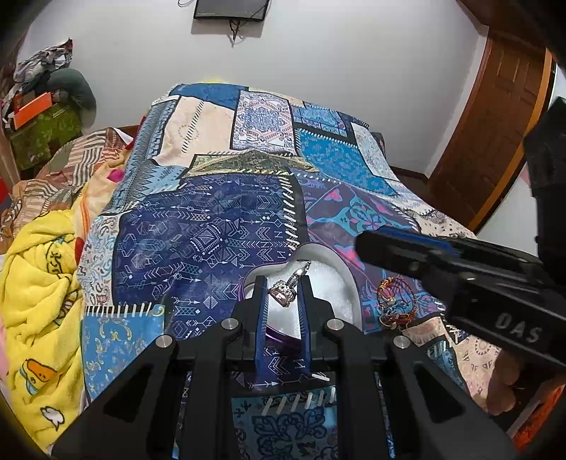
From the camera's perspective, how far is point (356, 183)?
0.478m

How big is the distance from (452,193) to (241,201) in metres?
2.088

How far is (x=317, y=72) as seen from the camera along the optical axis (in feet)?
3.687

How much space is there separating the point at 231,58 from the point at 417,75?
1378 millimetres

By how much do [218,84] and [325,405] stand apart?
795mm

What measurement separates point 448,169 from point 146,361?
2324 mm

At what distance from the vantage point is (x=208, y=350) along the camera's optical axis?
0.206 ft

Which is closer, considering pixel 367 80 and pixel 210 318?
pixel 210 318

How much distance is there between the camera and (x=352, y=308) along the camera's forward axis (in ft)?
0.536

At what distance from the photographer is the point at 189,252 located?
18.7 cm

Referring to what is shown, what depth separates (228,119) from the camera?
20.63 inches

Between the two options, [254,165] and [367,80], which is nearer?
[254,165]

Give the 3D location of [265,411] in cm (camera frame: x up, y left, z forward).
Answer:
(-12.6, 1.3, 11.0)

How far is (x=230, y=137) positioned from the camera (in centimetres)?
49.4

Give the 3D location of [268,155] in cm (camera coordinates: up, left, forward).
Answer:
(14.1, 3.0, 40.4)

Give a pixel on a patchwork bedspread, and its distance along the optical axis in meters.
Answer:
(212, 226), 0.212 meters

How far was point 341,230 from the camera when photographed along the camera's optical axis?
24.9 centimetres

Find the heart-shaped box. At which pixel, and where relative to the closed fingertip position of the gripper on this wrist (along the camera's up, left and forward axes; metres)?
[329, 280], offset (-0.010, -0.039, 0.051)

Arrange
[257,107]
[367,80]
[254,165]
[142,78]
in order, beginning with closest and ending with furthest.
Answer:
[254,165] → [257,107] → [142,78] → [367,80]
